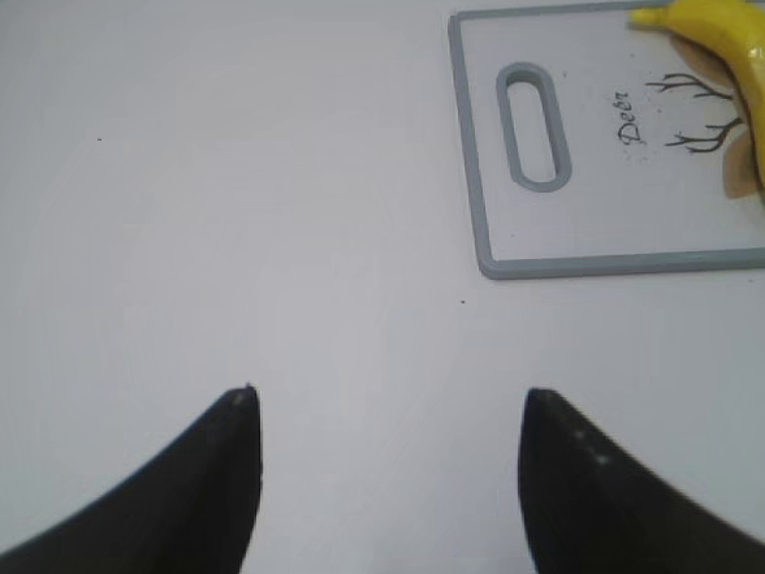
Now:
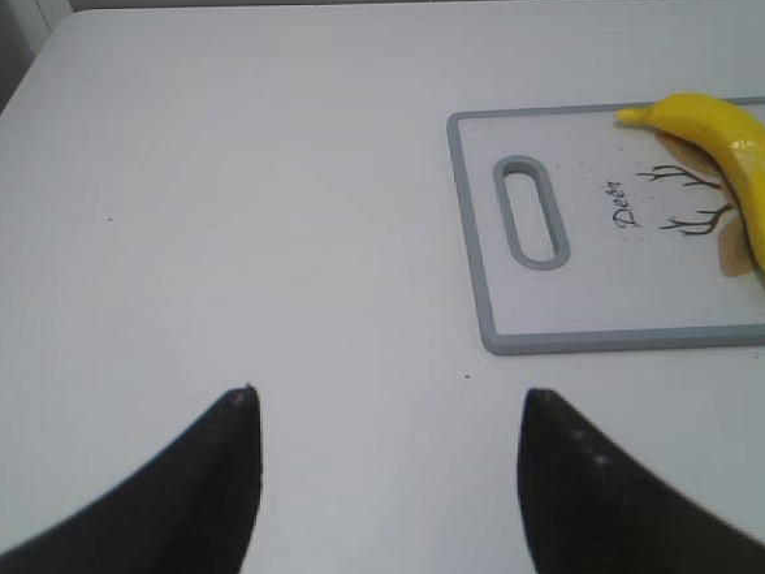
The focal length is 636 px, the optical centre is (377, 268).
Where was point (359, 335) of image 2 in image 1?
[357, 261]
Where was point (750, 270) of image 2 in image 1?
[753, 190]
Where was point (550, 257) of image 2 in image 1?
[551, 177]
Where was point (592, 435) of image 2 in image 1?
on the gripper
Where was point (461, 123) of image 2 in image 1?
[464, 24]
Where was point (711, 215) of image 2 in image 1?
[719, 130]
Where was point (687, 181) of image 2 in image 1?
[698, 92]
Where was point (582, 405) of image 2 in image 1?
[574, 331]
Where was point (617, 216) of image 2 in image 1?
[622, 132]
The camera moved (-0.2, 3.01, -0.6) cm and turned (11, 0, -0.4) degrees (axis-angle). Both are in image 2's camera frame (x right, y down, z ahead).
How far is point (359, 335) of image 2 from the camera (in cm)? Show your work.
In image 1: (357, 261)
Lens distortion: small
Corrected for the turn = (357, 261) rotated by (-11, 0, 0.4) degrees = (356, 384)
Shift in y = 384 − 335 = 49 px
Pixels from centre = 384 − 268 = 116 px
Depth = (focal length × move down − pixels from centre × move ahead) / shift = (636 × 3.01 − 116 × (-0.6)) / 49 = (1914.36 − (-69.6)) / 49 = 1983.96 / 49 = 40.5 cm
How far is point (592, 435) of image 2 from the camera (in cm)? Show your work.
In image 1: it moves with the camera, so can't triangulate
Depth ≈ 9.9 cm
